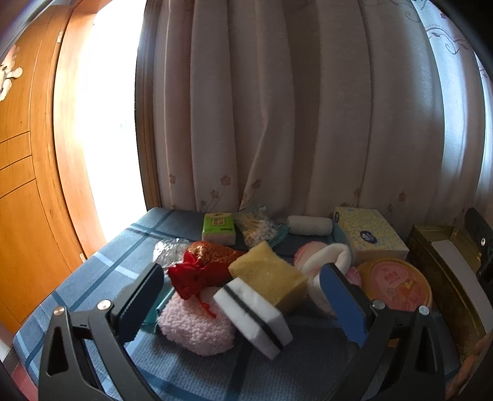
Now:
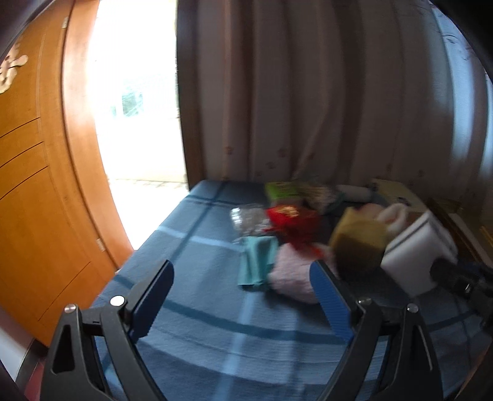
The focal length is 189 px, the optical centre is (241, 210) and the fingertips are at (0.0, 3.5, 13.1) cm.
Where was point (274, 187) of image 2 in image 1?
[209, 219]
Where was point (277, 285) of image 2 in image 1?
[163, 331]
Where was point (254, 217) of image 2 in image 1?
[172, 254]
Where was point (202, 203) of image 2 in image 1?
[141, 232]
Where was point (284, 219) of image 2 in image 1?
[191, 261]
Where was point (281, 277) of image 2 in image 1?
[164, 323]
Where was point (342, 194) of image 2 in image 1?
[287, 227]
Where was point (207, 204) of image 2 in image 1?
[144, 233]
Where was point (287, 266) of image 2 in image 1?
[173, 313]
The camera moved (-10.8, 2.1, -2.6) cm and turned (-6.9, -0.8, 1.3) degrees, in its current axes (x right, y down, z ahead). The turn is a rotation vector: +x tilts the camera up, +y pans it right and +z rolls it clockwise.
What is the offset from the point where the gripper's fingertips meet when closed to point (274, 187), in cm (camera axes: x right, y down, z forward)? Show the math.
Same point in image 1: (209, 219)
Lens distortion: small
Corrected for the turn = (209, 219) rotated by (6.9, 0.8, -1.3) degrees = (212, 197)
Disparity in x = 212 - 274 = -62 px
Pixels from centre = 212 - 241 = -29 px
Depth = (focal length × move right - pixels from centre × move ahead) / disparity = (189 × (-10.8) - (-29) × (-2.6)) / (-62) = (-2041.2 - 75.4) / (-62) = -2116.6 / (-62) = 34.1 cm
Right of the camera ≈ 6.0 cm
Down from the camera ≈ -4.4 cm
Offset = (right, down, depth) - fingertips = (6.0, -4.4, 34.1) - (0.0, 3.5, 13.1) = (6.0, -7.9, 21.0) cm
Between the fingers? no
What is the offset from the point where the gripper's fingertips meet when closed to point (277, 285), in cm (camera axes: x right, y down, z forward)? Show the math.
Same point in image 1: (163, 331)
Lens distortion: too large to triangulate
Depth ≈ 17.5 cm
Right of the camera ≈ 3.6 cm
Down from the camera ≈ 7.4 cm
Offset = (right, down, depth) - fingertips = (3.6, 7.4, 17.5) - (0.0, 3.5, 13.1) = (3.6, 3.9, 4.4) cm
Between the fingers? no
